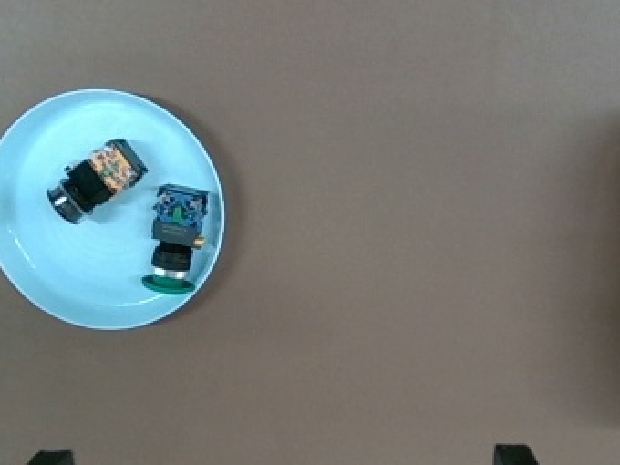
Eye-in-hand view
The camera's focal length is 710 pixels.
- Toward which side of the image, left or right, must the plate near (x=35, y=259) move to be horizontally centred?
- Right
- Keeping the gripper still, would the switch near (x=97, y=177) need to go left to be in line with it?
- No
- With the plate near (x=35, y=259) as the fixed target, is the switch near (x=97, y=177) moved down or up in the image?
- Down
